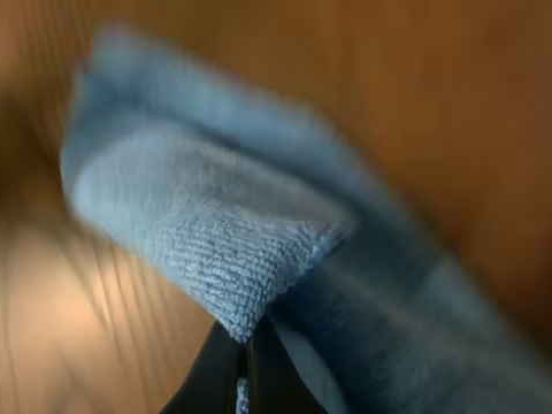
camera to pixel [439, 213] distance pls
19.9 centimeters
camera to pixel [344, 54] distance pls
20.7 centimeters
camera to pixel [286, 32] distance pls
21.0 centimeters
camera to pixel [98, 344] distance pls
21.4 centimeters
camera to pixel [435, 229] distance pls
19.8 centimeters
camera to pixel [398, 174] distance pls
20.2 centimeters
